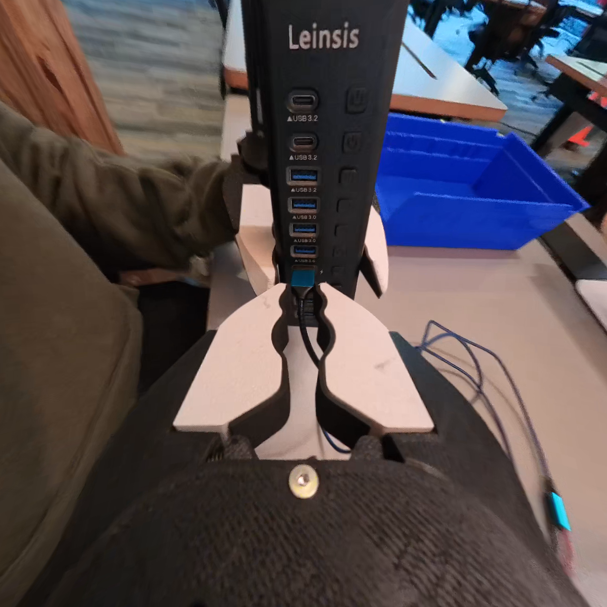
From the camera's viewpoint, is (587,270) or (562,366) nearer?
(562,366)

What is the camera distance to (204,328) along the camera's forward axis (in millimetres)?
322

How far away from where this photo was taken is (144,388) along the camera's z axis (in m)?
0.267

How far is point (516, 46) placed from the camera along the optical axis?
259.2 cm

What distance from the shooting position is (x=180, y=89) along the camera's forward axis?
2084 mm

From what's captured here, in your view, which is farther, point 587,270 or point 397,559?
point 587,270

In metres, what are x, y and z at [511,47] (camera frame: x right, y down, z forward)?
(2.111, -2.591, 2.578)

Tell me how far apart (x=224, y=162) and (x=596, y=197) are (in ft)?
8.615

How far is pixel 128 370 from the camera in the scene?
0.739 ft

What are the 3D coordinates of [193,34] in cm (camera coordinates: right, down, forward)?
(-118.7, -291.2, 275.9)

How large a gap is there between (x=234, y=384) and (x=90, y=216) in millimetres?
314

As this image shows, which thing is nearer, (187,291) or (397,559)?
(397,559)

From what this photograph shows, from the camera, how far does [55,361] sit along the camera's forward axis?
0.190m

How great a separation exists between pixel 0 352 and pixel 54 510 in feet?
0.354

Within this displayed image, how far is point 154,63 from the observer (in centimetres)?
225.4

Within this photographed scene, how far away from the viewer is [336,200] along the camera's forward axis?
0.122 m

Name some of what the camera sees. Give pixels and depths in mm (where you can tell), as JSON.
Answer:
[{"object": "tall black USB hub", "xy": [323, 131], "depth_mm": 101}, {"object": "grey table", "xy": [460, 295], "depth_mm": 377}, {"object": "teal USB plug", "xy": [303, 279], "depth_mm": 145}, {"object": "blue bin", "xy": [476, 190]}]
